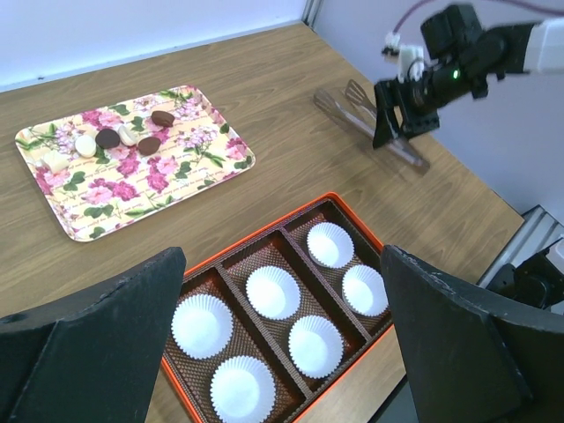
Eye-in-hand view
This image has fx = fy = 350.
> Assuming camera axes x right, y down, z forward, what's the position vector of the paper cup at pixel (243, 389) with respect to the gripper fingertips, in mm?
(-43, 172, 221)
